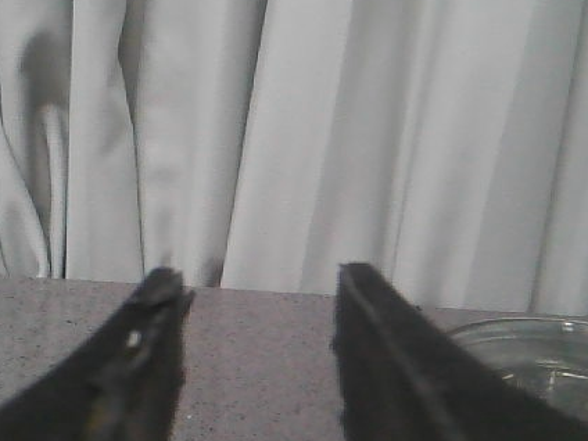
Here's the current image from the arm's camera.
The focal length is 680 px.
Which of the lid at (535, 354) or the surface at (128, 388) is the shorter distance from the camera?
Going with the surface at (128, 388).
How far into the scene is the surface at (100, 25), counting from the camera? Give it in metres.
That's 0.581 m.
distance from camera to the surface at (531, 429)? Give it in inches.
2.8 in, roughly.
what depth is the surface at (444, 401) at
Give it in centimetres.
Estimated at 7.7 cm.
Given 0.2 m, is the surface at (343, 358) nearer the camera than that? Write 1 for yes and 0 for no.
1
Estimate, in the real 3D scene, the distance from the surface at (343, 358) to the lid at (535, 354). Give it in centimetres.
Around 32.3 cm, point to point.
